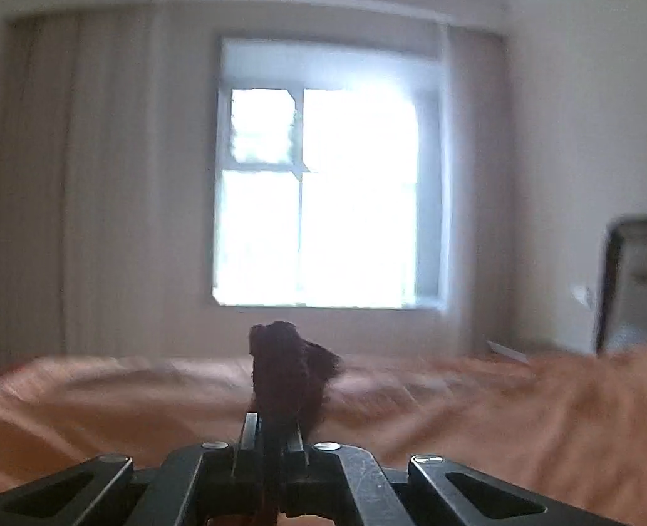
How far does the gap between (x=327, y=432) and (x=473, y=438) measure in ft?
0.70

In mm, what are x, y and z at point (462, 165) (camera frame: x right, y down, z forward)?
(838, -591, 2700)

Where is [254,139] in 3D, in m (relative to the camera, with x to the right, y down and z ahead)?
(-0.429, -0.798, 2.942)

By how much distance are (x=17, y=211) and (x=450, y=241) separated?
256.9 cm

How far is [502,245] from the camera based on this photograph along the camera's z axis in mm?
2759

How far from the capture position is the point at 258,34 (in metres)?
2.68

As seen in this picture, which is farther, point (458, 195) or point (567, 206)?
point (458, 195)

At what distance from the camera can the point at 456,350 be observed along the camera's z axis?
2.68 metres

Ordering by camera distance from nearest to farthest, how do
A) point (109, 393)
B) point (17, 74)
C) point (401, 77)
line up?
point (109, 393) → point (17, 74) → point (401, 77)

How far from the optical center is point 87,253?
2420 millimetres

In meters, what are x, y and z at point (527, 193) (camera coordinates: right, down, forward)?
(1.257, -0.442, 2.678)

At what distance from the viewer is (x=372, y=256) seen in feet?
10.19

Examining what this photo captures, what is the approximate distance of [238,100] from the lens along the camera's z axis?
2.92 m

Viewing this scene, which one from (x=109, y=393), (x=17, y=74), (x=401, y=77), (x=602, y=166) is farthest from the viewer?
(x=401, y=77)

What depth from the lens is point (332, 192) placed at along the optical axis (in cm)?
305.1

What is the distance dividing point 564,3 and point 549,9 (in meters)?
0.15

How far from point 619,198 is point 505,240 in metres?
0.97

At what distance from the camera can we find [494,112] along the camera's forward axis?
2751 mm

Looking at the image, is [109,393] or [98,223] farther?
[98,223]

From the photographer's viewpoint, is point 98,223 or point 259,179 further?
point 259,179

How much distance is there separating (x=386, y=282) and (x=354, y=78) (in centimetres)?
141.7

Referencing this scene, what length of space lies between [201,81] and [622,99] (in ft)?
7.54

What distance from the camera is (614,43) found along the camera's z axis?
1711 millimetres
